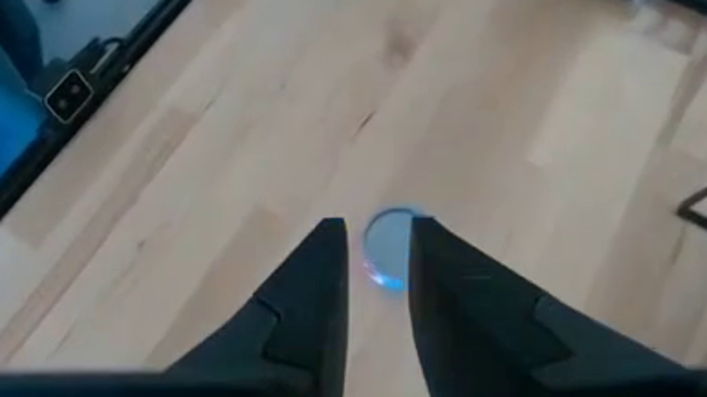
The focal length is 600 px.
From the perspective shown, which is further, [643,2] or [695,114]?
[643,2]

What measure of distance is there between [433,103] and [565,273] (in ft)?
0.636

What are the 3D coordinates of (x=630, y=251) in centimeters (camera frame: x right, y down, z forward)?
(23.7, 4.4, 52.8)

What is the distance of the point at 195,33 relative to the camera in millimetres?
598

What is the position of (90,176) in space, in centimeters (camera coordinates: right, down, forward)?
(-24.7, -2.0, 53.8)

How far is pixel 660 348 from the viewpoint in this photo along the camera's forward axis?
0.500 metres

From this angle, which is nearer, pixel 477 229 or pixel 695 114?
pixel 477 229

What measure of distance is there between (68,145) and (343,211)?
0.895ft

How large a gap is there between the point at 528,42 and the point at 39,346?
536mm

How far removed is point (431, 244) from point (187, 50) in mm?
552

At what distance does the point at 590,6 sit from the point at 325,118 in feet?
1.012

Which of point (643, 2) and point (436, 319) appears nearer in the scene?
point (436, 319)

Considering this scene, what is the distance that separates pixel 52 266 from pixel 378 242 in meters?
0.286

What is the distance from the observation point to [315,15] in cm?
61.0

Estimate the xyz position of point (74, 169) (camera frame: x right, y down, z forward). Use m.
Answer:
(-0.265, -0.027, 0.541)

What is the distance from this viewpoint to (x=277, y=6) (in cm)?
61.3

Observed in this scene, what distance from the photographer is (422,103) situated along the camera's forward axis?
57.5 cm

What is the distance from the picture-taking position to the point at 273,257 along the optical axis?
0.516 meters

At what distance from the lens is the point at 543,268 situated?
1.709 ft

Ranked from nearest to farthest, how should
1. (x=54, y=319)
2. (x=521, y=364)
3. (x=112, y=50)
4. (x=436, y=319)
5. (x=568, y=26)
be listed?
(x=521, y=364)
(x=436, y=319)
(x=54, y=319)
(x=112, y=50)
(x=568, y=26)

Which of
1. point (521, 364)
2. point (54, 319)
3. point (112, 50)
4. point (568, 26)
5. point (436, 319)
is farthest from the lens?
point (568, 26)

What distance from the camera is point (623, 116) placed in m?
0.575

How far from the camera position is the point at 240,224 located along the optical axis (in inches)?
20.70
